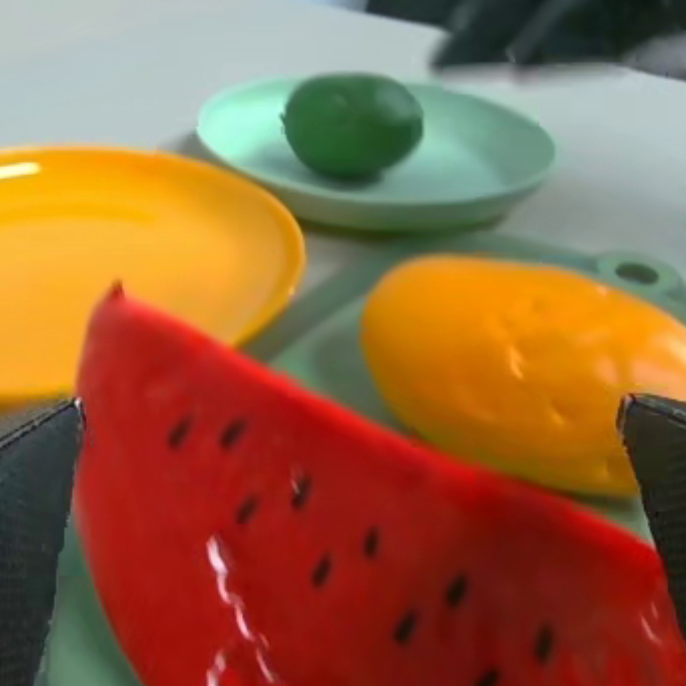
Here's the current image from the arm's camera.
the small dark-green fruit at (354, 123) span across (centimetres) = 7
